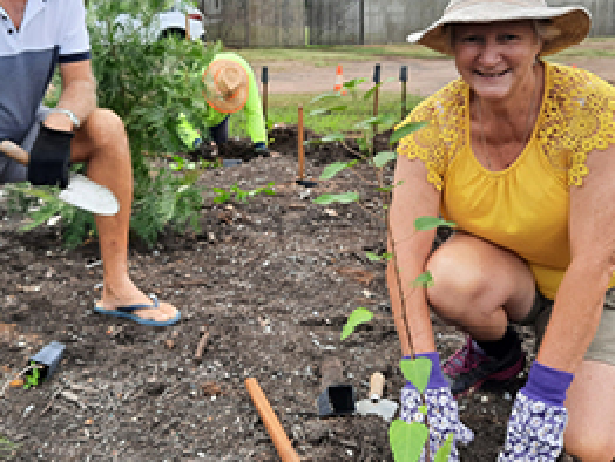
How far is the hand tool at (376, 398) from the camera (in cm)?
180.5
